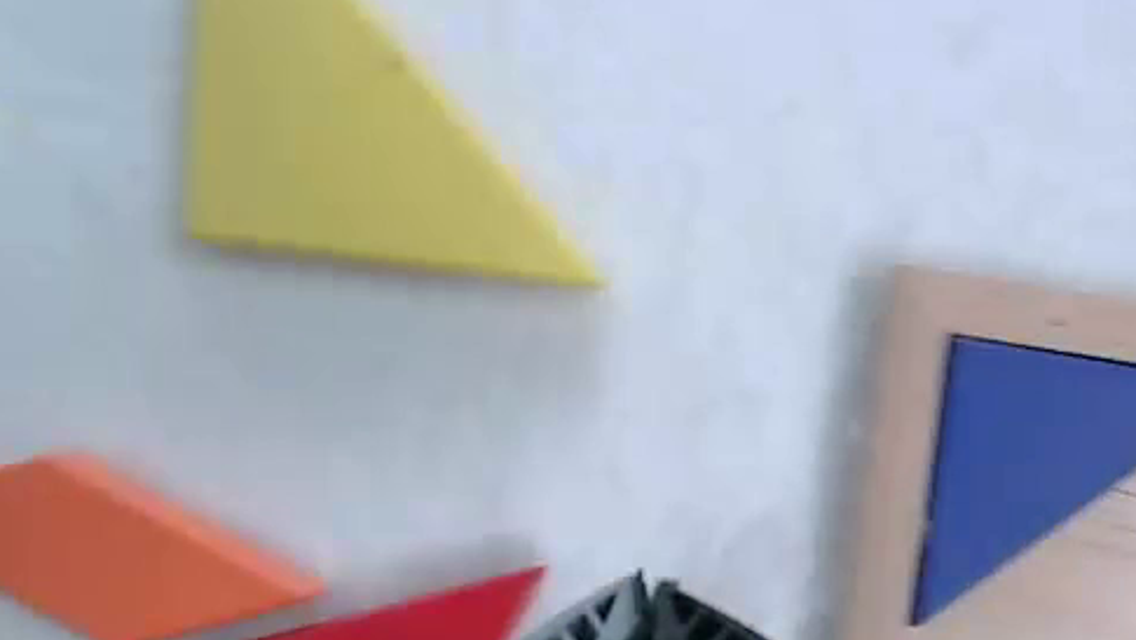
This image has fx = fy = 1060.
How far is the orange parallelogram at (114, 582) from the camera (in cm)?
17.1
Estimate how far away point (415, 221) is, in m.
0.177
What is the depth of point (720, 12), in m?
0.181
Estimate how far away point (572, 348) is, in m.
0.183
